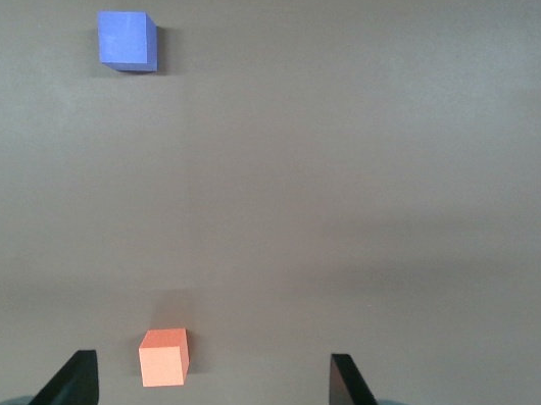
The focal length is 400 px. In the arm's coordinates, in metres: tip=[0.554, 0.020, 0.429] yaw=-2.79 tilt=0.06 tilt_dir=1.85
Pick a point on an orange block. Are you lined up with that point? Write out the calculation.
Orange block: at (162, 350)
Going straight down, the gripper lands at: (234, 206)
Error right in the image ~ -0.109 m
Error up in the image ~ -0.203 m
Image right, in the arm's axes = (cos(yaw), sin(yaw)) = (cos(-2.79), sin(-2.79)) = (-0.939, -0.344)
Image up, in the arm's axes = (-sin(yaw), cos(yaw)) = (0.344, -0.939)
Move = error right * image right + error up * image up = -0.109 * (-0.939, -0.344) + (-0.203) * (0.344, -0.939) = (0.033, 0.228) m
Goal = tip + move = (0.554, 0.020) + (0.033, 0.228) = (0.587, 0.248) m
Distance to move = sqrt(0.033**2 + 0.228**2) = 0.230 m
Lined up (within 0.02 m)? 0.230 >= 0.02, so no
